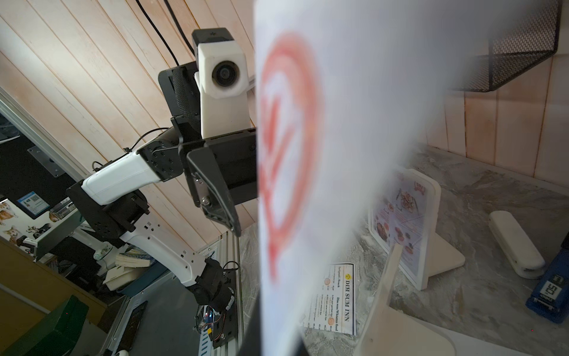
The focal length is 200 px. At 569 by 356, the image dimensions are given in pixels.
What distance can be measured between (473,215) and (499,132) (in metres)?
0.202

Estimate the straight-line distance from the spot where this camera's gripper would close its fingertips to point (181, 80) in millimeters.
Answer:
235

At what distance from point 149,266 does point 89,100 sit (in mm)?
621

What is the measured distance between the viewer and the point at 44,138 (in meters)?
0.622

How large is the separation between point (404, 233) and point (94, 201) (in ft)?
1.906

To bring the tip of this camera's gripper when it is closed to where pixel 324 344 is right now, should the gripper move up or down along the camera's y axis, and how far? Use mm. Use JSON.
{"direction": "down", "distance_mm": 261}

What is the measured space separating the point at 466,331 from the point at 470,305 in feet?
0.135

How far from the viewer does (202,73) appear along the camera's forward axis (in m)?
0.171

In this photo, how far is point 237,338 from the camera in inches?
19.46

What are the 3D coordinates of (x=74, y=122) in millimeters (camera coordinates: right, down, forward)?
(-644, -161, 645)

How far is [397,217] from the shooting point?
0.384m

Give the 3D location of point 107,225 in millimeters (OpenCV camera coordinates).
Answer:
(-318, 91, 383)

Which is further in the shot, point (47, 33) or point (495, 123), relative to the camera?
point (47, 33)

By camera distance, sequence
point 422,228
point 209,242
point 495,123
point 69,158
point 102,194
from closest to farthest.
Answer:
point 422,228 → point 102,194 → point 495,123 → point 69,158 → point 209,242

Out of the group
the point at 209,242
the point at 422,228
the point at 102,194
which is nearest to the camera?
the point at 422,228

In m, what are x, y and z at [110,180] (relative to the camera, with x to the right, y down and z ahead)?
(-0.285, 0.009, 0.350)

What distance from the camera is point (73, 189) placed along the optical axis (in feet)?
1.157

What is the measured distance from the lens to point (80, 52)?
0.584m

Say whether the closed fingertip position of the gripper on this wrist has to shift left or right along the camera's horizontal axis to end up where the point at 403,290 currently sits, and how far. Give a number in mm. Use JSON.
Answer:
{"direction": "right", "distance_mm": 257}

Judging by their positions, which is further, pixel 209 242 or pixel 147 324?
pixel 209 242

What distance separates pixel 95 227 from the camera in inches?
14.96

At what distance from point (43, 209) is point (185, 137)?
0.836 m

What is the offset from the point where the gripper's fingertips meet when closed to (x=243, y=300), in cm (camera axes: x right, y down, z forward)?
(-8.6, 28.3, 47.5)

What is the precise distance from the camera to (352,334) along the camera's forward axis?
382 mm

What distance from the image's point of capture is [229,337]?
0.498 metres

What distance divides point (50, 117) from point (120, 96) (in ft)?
0.737
